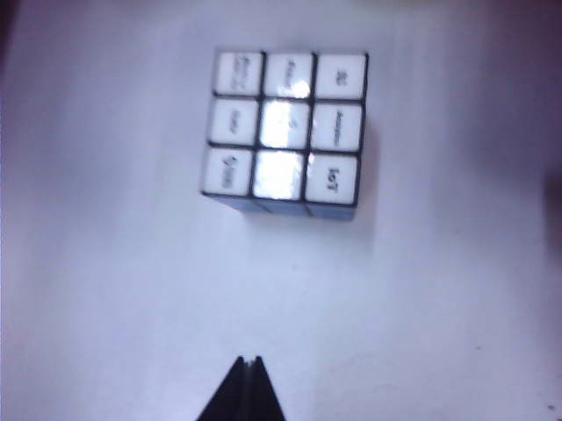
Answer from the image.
Which ways, and how much each, should the gripper shift so its fingertips land on the cube @ <287, 116>?
Options: right by 0.8 cm, up by 3.4 cm, forward by 8.2 cm | right by 0.8 cm, down by 3.4 cm, forward by 8.2 cm
right by 0.8 cm, up by 3.4 cm, forward by 8.2 cm
